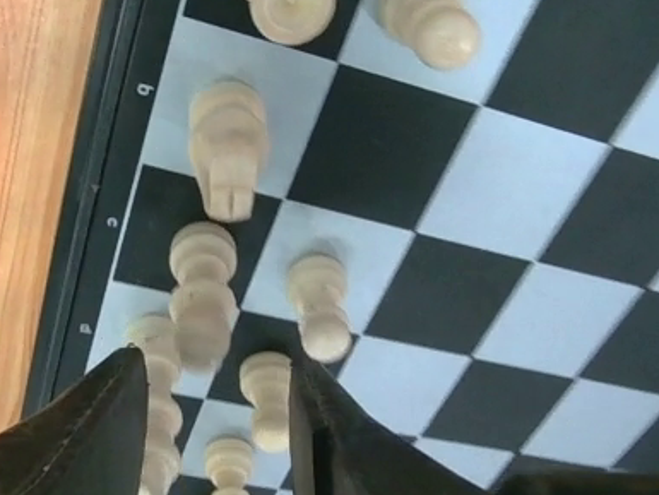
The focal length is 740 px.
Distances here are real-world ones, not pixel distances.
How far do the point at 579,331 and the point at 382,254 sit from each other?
0.223 feet

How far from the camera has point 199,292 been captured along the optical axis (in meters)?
0.162

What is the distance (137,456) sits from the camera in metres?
0.130

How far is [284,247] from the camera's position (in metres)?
0.188

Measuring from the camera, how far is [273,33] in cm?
12.6

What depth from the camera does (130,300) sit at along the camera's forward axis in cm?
19.0

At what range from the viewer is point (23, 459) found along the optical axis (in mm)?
84

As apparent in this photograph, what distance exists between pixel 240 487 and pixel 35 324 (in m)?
0.080

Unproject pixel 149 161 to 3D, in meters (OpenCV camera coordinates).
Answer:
(-0.042, -0.020, 0.168)

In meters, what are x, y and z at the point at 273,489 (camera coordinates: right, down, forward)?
(-0.019, 0.081, 0.243)

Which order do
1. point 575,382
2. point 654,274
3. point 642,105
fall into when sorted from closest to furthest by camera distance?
point 642,105
point 654,274
point 575,382

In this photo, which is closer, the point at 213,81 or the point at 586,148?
the point at 213,81

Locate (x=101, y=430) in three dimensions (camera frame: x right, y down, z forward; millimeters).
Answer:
(-32, 26, 100)

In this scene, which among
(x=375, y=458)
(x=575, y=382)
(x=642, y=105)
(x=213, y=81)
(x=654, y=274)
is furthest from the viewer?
(x=575, y=382)

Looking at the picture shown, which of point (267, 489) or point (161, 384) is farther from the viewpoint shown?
point (267, 489)

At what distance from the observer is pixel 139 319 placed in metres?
0.193

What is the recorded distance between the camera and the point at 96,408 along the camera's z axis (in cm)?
10.4

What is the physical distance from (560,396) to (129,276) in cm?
13.8

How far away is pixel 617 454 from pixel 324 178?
0.153m

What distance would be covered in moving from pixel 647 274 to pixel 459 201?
0.205 ft

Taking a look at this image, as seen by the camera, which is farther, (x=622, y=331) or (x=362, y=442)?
(x=622, y=331)

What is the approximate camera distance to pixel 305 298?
18.4cm

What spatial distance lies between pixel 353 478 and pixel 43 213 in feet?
0.469
